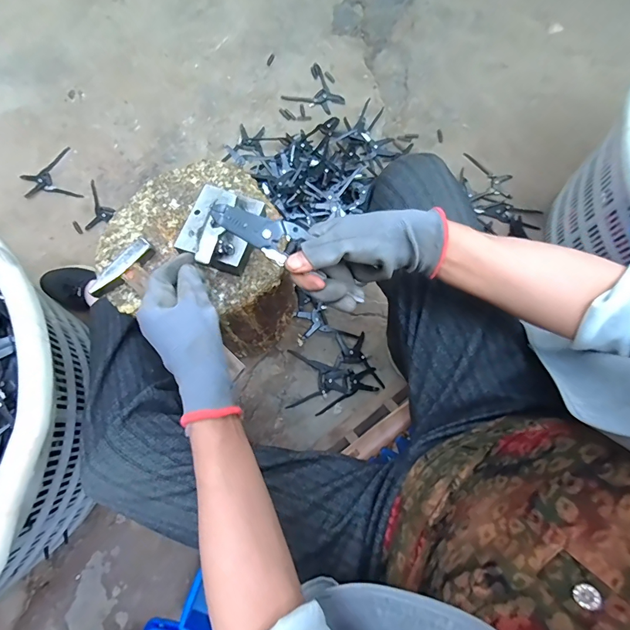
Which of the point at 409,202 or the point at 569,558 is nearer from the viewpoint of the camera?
the point at 569,558

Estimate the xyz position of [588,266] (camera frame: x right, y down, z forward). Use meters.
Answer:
(0.235, -0.042, 0.321)

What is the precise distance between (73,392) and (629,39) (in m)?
1.463

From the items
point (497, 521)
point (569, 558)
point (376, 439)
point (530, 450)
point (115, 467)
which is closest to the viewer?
point (569, 558)

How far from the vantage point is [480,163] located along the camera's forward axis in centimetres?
88.9

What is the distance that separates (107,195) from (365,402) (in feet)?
2.469

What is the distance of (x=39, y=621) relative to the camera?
658 millimetres

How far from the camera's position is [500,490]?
0.278 m

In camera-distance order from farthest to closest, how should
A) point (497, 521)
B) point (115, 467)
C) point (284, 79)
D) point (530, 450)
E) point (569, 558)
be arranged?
point (284, 79) → point (115, 467) → point (530, 450) → point (497, 521) → point (569, 558)

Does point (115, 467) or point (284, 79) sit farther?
point (284, 79)

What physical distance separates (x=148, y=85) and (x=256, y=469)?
39.88 inches

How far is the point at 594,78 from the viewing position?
1.021 m

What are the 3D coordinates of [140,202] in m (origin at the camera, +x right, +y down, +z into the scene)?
(-0.235, -0.152, 0.504)

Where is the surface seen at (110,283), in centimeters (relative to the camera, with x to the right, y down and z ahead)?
(-24.5, -3.8, 44.9)

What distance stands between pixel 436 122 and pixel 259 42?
0.507 m

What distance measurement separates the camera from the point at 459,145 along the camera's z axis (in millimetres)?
904

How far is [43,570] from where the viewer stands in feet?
2.251

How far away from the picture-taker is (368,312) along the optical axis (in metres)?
0.786

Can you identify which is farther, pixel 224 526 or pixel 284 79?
pixel 284 79

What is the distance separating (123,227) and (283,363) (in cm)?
39.9

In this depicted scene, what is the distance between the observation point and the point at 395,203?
43.0cm

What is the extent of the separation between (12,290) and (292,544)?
433 mm

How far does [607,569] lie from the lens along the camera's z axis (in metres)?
0.198
